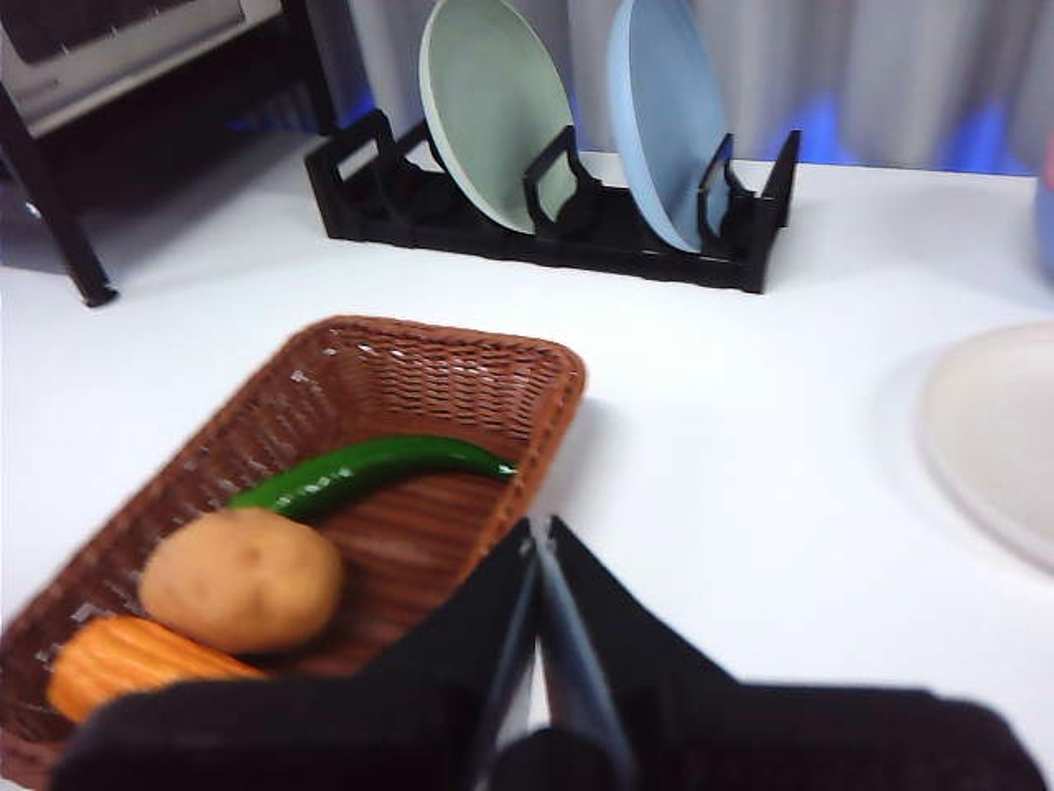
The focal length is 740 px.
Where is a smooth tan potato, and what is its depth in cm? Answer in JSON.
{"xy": [241, 577], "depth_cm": 32.4}
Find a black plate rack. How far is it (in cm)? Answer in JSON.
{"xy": [560, 249], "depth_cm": 62.7}
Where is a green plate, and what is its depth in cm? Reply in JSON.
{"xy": [496, 107], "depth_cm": 64.3}
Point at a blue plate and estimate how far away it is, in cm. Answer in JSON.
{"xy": [667, 116], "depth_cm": 60.1}
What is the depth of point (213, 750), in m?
0.05
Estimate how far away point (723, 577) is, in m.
0.39
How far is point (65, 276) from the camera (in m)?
0.70
